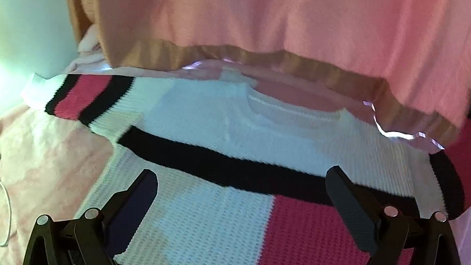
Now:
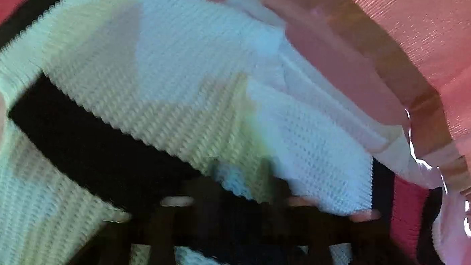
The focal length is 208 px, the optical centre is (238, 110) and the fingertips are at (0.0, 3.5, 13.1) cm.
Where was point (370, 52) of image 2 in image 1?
[317, 77]
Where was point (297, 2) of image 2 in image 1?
[260, 67]
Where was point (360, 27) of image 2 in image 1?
[304, 66]
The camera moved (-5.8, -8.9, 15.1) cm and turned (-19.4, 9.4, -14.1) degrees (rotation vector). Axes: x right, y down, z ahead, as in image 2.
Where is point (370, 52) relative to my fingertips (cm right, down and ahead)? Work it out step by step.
Same point in image 1: (317, 77)
Lens distortion: too large to triangulate
Depth by eye ≈ 24.4 cm
Right of the camera ≈ 18.7 cm
Down from the camera ≈ -8.3 cm
Offset = (right, down, depth) - fingertips = (18.7, -8.3, 24.4) - (0.0, 3.5, 13.1) = (18.7, -11.8, 11.3) cm
If I closed now, would that point be between the fingertips? no
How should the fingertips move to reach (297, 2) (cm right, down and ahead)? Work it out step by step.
Same point in image 1: (260, 67)
Lens distortion: too large to triangulate
Depth by eye ≈ 23.2 cm
Right of the camera ≈ 7.4 cm
Down from the camera ≈ -13.8 cm
Offset = (right, down, depth) - fingertips = (7.4, -13.8, 23.2) - (0.0, 3.5, 13.1) = (7.4, -17.3, 10.1) cm
If I closed now, would that point be between the fingertips? no
